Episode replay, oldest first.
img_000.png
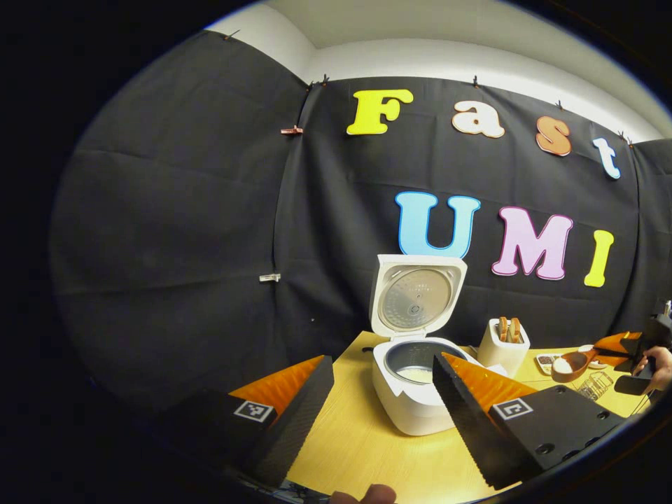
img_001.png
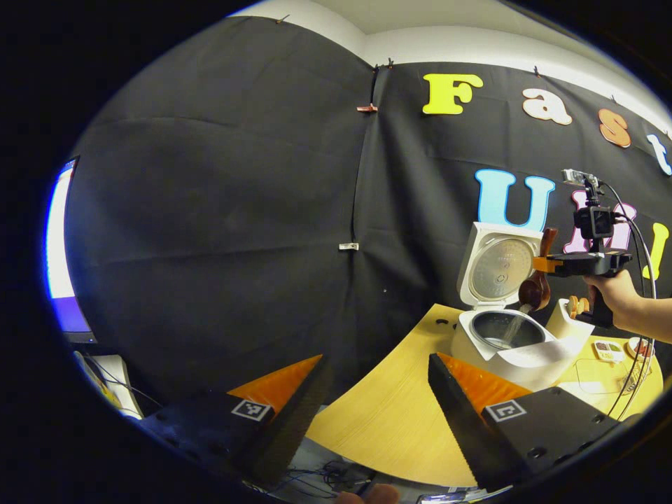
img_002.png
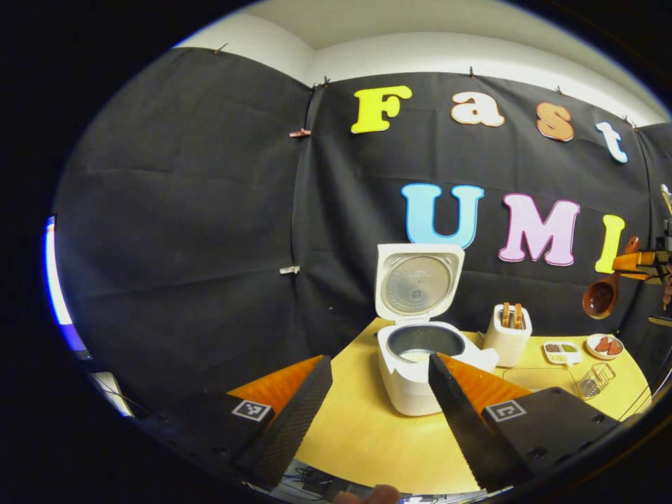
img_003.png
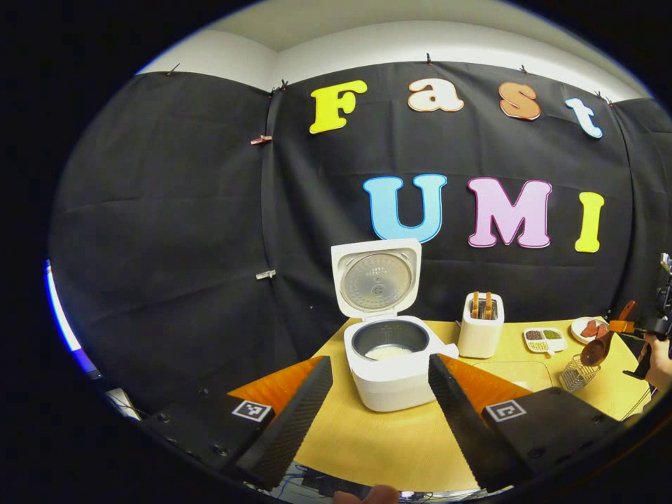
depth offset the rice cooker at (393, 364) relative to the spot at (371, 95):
-389 millimeters.
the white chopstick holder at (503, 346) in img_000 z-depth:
441 millimeters.
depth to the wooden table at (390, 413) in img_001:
338 millimeters.
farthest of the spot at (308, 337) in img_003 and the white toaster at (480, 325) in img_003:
The spot at (308, 337) in img_003.
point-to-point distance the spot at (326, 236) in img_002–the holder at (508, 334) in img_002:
882 millimeters.
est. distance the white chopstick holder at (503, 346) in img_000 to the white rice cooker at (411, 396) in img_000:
371 millimeters.
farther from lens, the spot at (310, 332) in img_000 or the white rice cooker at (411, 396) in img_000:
The spot at (310, 332) in img_000.
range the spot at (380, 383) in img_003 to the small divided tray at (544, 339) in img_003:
639 millimeters.
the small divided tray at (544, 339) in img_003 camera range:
457 millimeters.
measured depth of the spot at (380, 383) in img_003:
355 millimeters.
